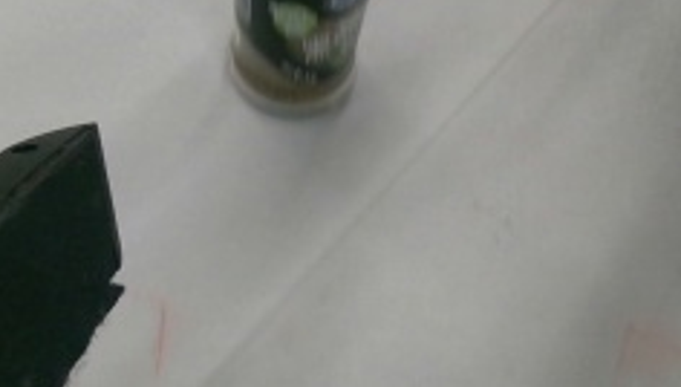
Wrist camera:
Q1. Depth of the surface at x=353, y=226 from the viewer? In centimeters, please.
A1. Approx. 19.0cm

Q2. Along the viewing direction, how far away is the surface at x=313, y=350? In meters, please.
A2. Approx. 0.173m

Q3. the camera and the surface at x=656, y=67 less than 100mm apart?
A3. No

